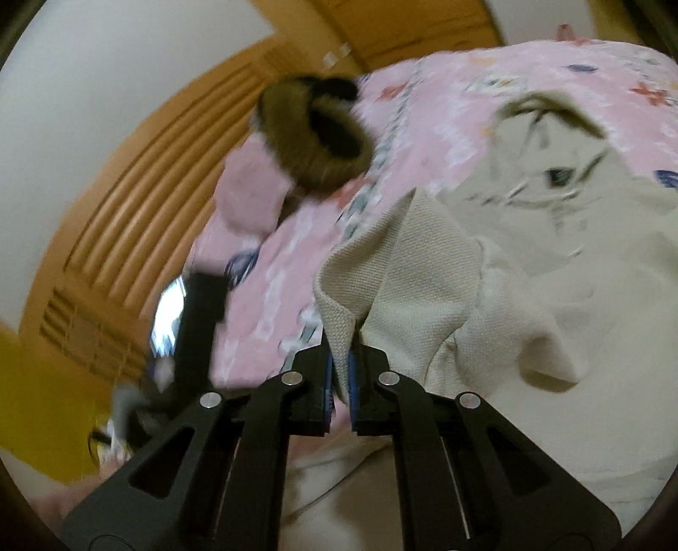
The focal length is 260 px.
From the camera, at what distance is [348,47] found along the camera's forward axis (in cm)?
141.0

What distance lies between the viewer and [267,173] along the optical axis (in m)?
0.548

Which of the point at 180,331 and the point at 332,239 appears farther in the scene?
the point at 332,239

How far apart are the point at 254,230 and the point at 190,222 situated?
37.4 cm

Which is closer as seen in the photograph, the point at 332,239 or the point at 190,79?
the point at 332,239

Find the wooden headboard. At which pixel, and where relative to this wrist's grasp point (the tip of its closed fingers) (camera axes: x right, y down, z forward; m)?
(140,182), offset (-0.662, -0.304, 0.516)

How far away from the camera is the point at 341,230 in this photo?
0.478m

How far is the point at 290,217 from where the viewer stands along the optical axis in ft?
1.918

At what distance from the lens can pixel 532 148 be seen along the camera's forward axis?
1.075 feet

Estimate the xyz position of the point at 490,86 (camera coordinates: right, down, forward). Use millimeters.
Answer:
(419, -497, 518)

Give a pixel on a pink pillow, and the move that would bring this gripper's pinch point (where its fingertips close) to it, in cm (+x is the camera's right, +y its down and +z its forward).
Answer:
[250, 190], offset (-20.8, -20.4, 43.2)

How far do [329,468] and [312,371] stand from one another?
236 millimetres

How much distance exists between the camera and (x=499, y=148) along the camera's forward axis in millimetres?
344

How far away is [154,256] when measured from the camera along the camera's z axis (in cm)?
69.2

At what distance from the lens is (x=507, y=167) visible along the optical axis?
32.6cm

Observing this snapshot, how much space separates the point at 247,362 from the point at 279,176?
387 millimetres

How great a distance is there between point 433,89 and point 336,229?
1.958 feet

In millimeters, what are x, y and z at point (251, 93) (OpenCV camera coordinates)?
(-392, -749, 928)

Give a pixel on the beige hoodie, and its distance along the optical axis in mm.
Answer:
(551, 262), 234 mm

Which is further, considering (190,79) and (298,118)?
(190,79)
